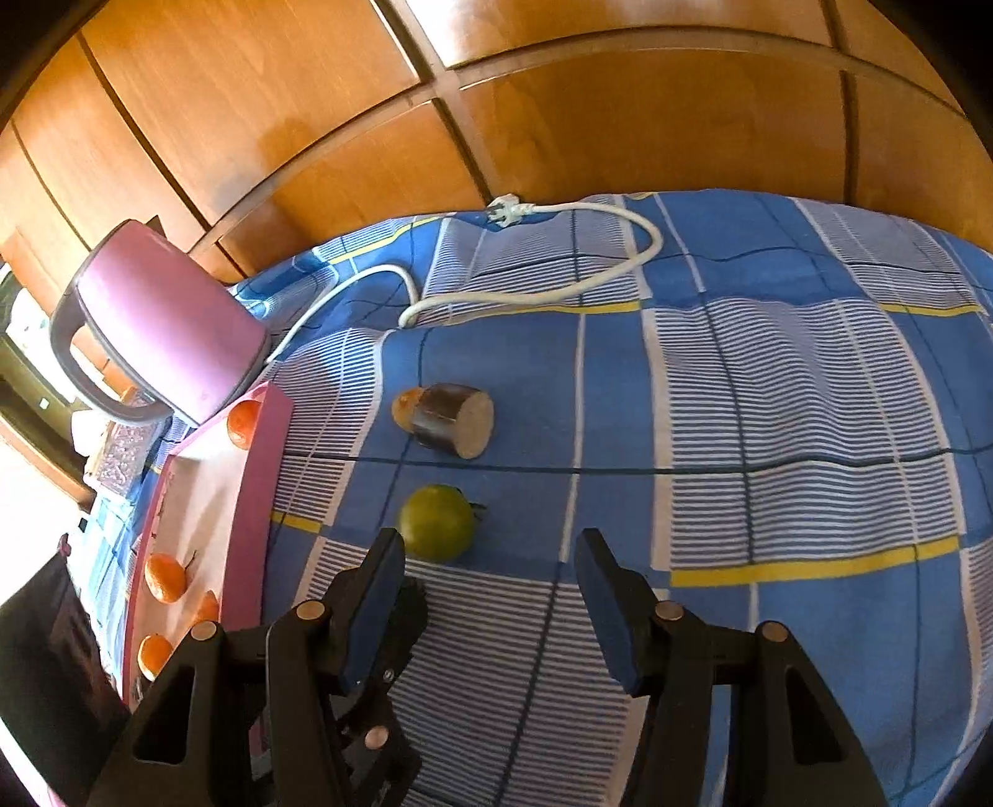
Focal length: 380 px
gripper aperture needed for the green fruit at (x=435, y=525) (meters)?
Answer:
0.031 meters.
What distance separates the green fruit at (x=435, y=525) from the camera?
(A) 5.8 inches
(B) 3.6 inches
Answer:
A
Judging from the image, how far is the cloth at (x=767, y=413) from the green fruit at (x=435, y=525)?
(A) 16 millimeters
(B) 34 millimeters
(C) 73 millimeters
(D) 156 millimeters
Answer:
D
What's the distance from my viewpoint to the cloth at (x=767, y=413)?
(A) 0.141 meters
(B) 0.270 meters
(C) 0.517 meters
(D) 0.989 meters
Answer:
A
